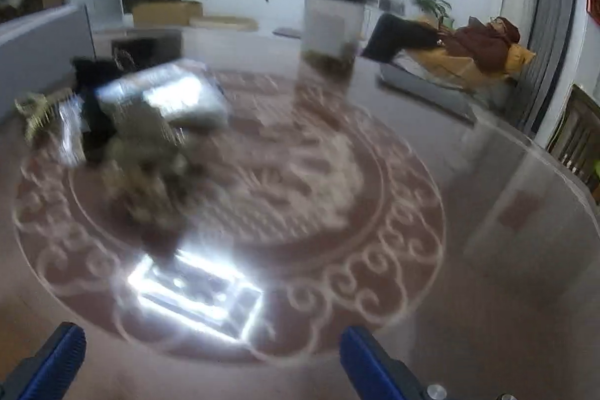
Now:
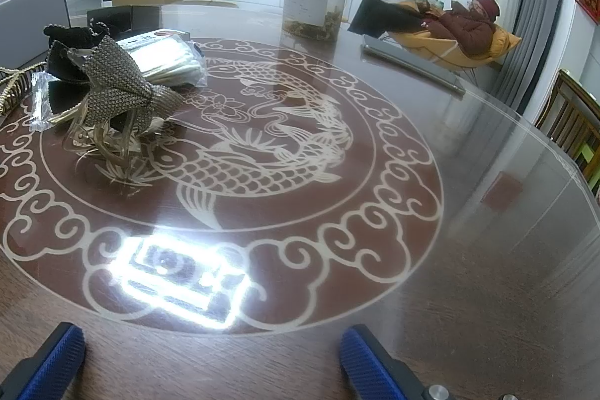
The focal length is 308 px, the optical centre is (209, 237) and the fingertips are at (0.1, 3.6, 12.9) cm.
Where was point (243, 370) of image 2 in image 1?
[251, 396]
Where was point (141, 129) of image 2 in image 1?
[166, 171]
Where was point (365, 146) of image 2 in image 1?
[374, 188]
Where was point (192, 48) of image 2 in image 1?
[215, 87]
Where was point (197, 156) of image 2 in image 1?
[217, 199]
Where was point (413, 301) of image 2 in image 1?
[406, 338]
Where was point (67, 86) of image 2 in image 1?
[95, 121]
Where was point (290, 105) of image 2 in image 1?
[305, 145]
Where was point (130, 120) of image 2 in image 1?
[158, 166]
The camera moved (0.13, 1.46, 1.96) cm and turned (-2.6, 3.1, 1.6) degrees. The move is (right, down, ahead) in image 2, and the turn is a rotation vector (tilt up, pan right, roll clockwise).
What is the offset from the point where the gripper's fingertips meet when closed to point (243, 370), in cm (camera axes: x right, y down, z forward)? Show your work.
In image 1: (251, 396)
Lens distortion: too large to triangulate
Depth ≈ 10.9 cm
Right of the camera ≈ 1.3 cm
Down from the camera ≈ 5.1 cm
From the fingertips = (right, down, depth) − fingertips = (1.3, 5.1, 10.9) − (0.1, 3.6, 12.9) = (1.2, 1.5, -2.0) cm
Between the fingers? yes
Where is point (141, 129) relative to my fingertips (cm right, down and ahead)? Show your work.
In image 1: (166, 171)
Lens distortion: too large to triangulate
Depth ≈ 18.7 cm
Right of the camera ≈ -4.4 cm
Down from the camera ≈ -7.0 cm
From the fingertips = (right, down, depth) − fingertips = (-4.4, -7.0, 18.7) − (0.1, 3.6, 12.9) = (-4.5, -10.6, 5.8) cm
Between the fingers? no
